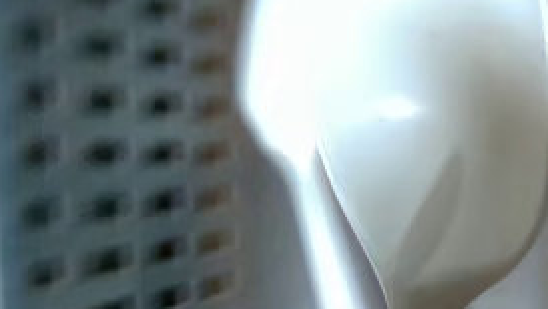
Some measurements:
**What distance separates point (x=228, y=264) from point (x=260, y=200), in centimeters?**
About 2.2 cm, straight-line.

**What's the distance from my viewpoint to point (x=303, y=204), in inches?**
Looks like 8.0 in.

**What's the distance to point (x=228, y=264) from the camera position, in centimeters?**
I'd estimate 20.6 cm.

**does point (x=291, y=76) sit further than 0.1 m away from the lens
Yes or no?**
yes

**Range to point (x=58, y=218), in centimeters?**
Point (x=58, y=218) sits about 15.9 cm away.

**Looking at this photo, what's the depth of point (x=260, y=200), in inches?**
Looks like 8.2 in.

